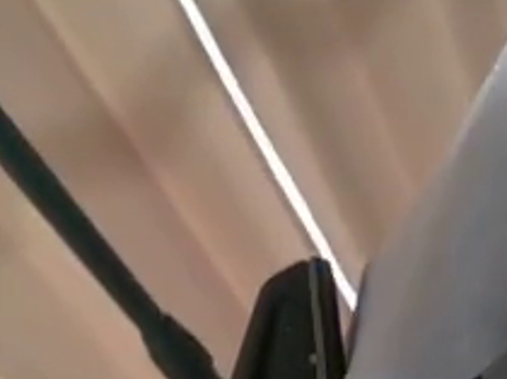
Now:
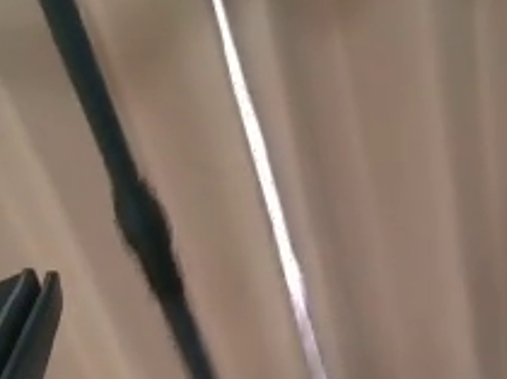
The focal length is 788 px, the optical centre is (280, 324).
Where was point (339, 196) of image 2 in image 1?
[385, 218]
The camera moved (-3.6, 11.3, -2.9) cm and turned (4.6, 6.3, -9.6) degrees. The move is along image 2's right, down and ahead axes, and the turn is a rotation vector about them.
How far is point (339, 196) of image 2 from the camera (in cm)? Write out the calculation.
Match in image 1: (385, 218)
Lens distortion: small
Without the rotation = (385, 218) rotated by (-4.6, -6.3, 9.6) degrees = (308, 294)
Disparity in y = 294 - 196 = 98 px
Pixels from centre = 294 - 324 = -30 px
Depth = (focal length * move down - pixels from centre * move ahead) / disparity = (788 * 11.3 - (-30) * (-2.9)) / 98 = (8904.4 - 87) / 98 = 8817.4 / 98 = 90.0 cm
